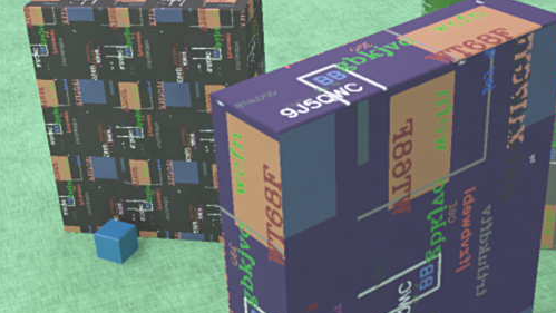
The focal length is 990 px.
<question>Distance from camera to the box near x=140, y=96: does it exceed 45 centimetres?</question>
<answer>yes</answer>
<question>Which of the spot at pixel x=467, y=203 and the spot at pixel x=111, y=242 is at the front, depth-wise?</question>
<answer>spot at pixel x=467, y=203</answer>
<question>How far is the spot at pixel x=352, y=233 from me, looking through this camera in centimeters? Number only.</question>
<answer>49.8</answer>
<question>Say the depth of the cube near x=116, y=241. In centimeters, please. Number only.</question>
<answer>81.8</answer>
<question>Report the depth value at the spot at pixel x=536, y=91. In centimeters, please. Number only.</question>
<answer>54.9</answer>
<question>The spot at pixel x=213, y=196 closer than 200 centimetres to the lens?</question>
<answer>yes</answer>
